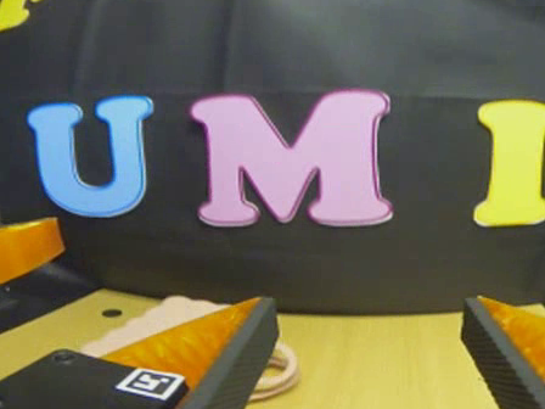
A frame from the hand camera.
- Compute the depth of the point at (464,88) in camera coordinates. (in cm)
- 64.0 cm
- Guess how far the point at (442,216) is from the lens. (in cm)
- 68.0 cm
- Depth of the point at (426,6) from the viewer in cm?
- 65.0 cm
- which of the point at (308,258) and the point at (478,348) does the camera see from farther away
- the point at (308,258)
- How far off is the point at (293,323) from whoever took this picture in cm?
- 86.1 cm
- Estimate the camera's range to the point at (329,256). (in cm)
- 74.8 cm
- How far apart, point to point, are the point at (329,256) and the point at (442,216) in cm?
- 23.7 cm
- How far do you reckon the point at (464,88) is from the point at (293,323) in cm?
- 68.7 cm
